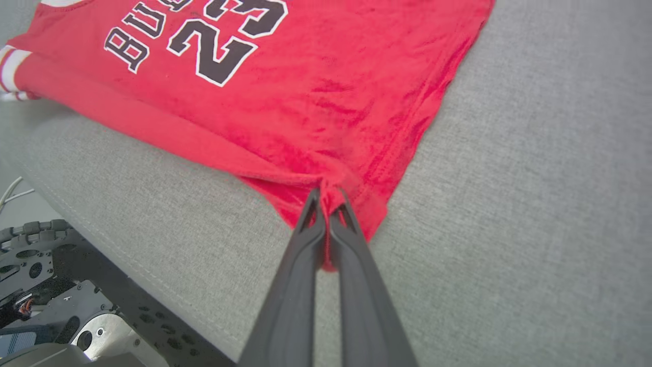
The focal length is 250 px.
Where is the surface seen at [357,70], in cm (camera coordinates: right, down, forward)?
(2.3, -7.8, 17.8)

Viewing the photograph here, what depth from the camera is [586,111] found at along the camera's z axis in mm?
157

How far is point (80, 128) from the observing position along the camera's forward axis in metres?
0.199

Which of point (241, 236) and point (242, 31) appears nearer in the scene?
point (241, 236)

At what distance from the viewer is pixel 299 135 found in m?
0.162

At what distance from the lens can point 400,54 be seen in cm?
18.1

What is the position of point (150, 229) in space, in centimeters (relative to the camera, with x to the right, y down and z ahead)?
(-12.1, 3.5, 17.0)

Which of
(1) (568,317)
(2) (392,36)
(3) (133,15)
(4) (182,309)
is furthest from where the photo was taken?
(3) (133,15)

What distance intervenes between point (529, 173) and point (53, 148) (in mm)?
354

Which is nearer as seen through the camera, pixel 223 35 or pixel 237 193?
pixel 237 193

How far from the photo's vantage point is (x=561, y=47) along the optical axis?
0.178 metres

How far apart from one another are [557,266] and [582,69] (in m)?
0.145

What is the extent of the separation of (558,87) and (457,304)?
0.160 m

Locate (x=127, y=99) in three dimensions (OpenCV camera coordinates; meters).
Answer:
(-0.154, -0.062, 0.190)

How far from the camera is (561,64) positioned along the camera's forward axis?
17.2cm

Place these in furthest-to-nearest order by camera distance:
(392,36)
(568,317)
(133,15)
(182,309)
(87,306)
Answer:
(87,306) > (133,15) > (392,36) > (182,309) > (568,317)

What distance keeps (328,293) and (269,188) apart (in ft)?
0.229

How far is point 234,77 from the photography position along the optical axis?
188 millimetres

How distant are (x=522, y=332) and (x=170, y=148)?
0.771 ft

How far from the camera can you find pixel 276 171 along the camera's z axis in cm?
15.0

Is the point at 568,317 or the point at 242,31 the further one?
the point at 242,31

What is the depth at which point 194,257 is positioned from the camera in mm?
160

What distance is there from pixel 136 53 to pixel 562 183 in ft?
1.081
